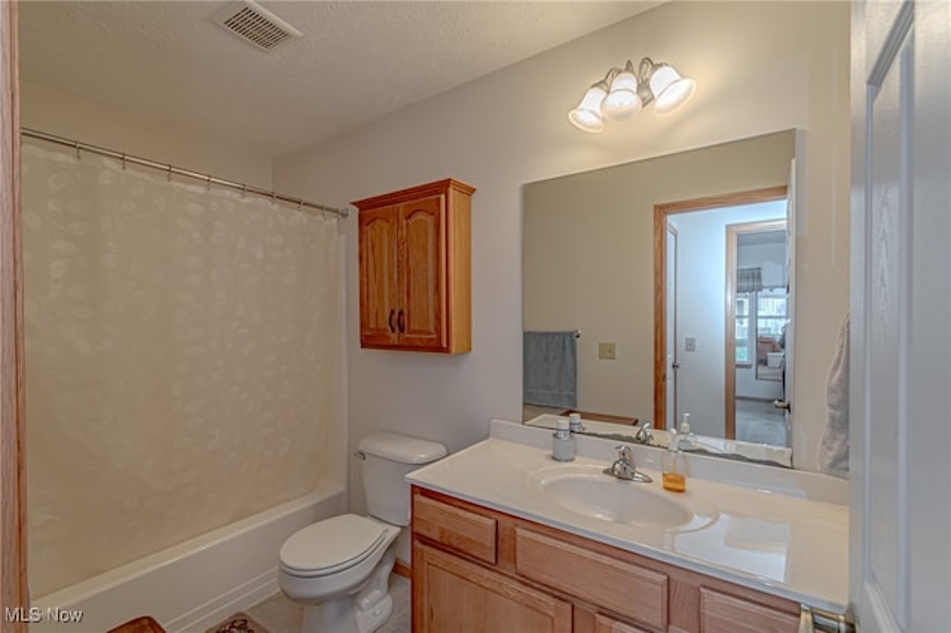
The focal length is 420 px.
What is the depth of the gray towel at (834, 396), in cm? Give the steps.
Endpoints: (844, 317), (836, 476)
True size ≈ 37.3 cm
Size in pixels = sqrt((844 - 836)^2 + (476 - 317)^2) = 159 px
Distance = focal length * true size / size in pixels = 420 * 37.3 / 159 = 98.5 cm
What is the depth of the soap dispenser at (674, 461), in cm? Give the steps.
Endpoints: (675, 429), (674, 493)
True size ≈ 21.5 cm
Size in pixels = sqrt((675 - 674)^2 + (493 - 429)^2) = 64 px
Distance = focal length * true size / size in pixels = 420 * 21.5 / 64 = 141.1 cm
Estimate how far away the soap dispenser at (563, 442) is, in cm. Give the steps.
Endpoints: (563, 418), (563, 462)
True size ≈ 16.7 cm
Size in pixels = 462 - 418 = 44 px
Distance = focal length * true size / size in pixels = 420 * 16.7 / 44 = 159.4 cm
